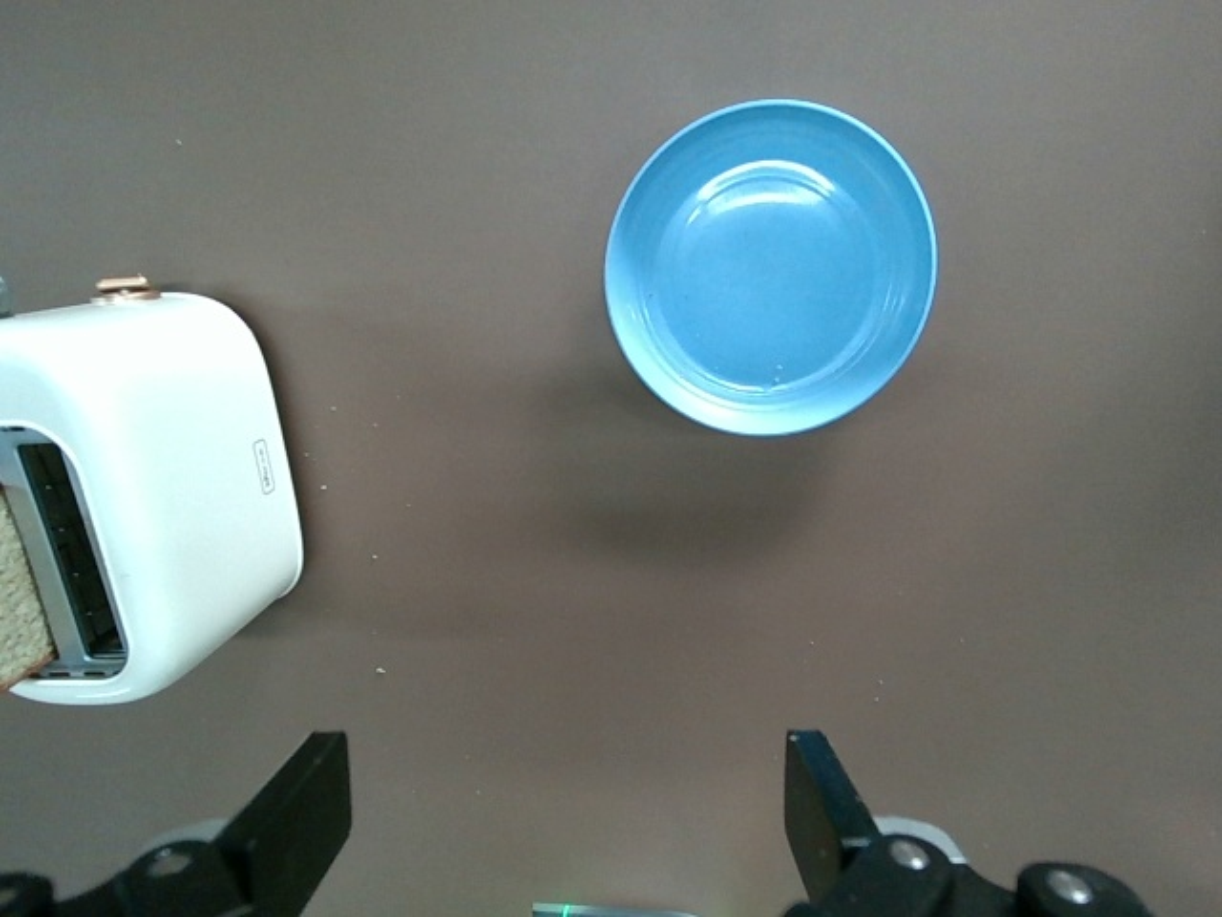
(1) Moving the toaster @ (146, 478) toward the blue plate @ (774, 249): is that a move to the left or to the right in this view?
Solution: Right.
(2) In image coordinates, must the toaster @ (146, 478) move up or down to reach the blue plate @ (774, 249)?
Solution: Up.
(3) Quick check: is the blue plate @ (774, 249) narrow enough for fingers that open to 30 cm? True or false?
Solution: True.
